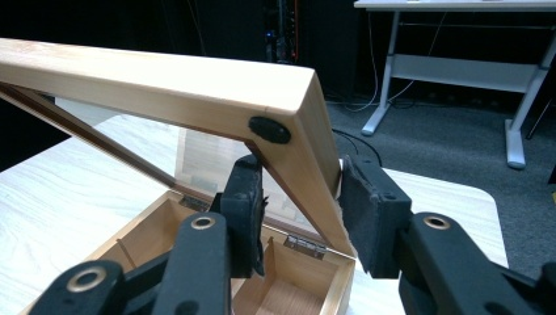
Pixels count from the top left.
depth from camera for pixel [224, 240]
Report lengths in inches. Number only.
2.4
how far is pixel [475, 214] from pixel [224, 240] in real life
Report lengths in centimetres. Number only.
43.2
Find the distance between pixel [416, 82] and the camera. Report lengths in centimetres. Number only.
215.5
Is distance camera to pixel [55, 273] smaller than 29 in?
yes
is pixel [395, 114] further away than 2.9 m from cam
no
